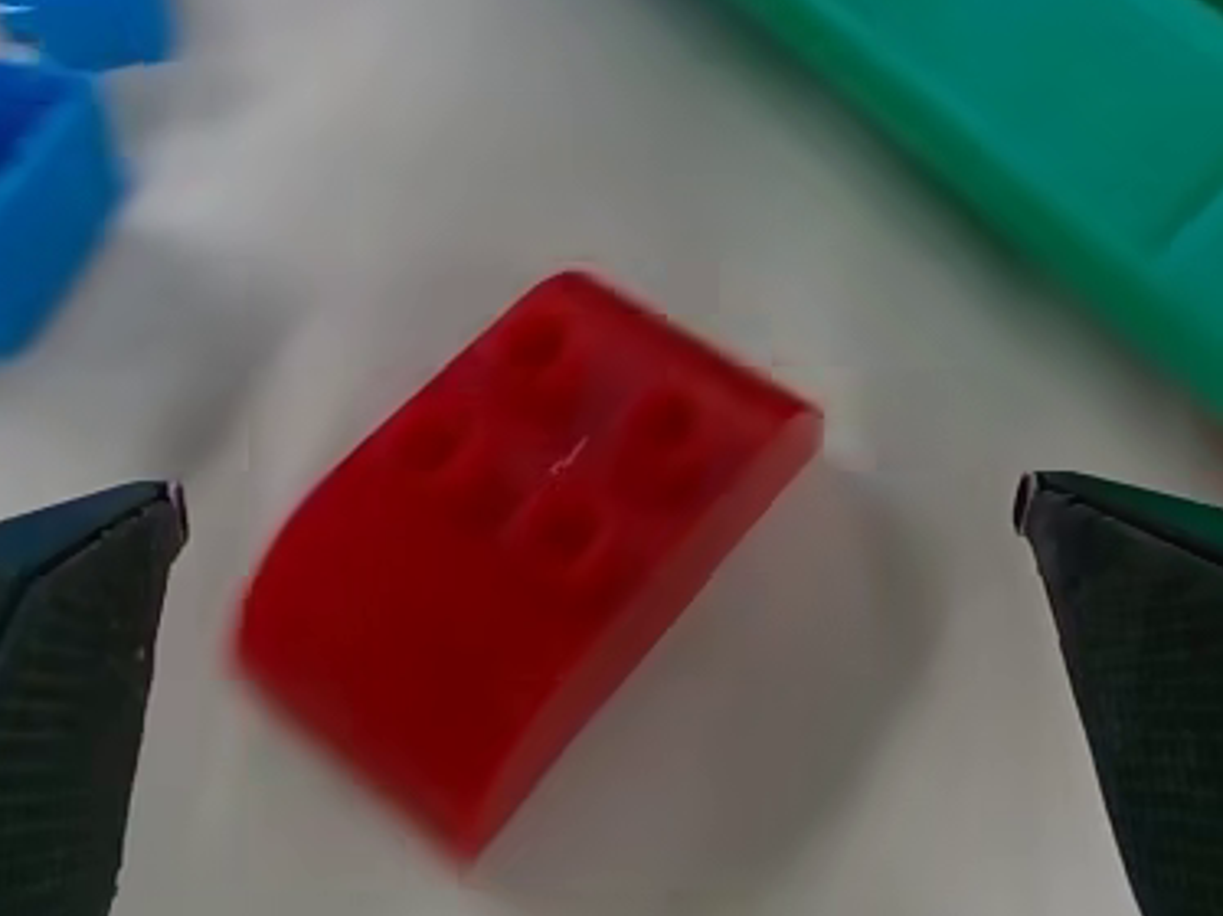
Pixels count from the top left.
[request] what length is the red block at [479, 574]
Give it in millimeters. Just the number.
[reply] 57
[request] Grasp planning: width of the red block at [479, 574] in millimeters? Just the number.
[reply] 35
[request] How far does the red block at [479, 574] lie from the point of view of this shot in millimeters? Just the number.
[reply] 124
